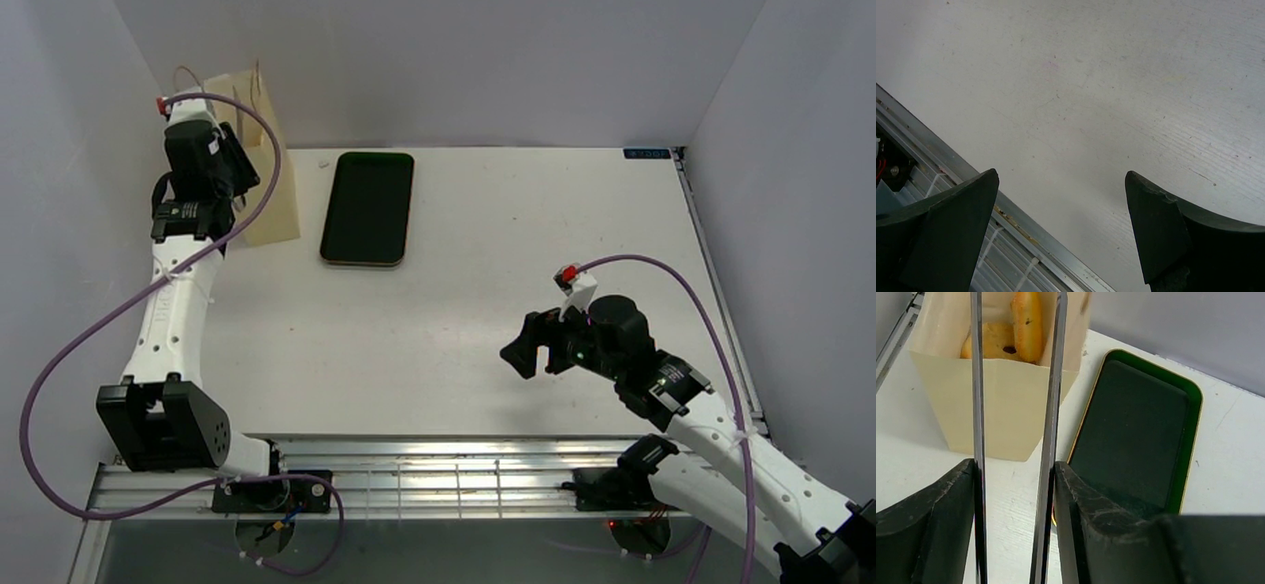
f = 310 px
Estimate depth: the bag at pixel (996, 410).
28.6 centimetres.
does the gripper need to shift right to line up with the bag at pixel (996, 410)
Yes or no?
No.
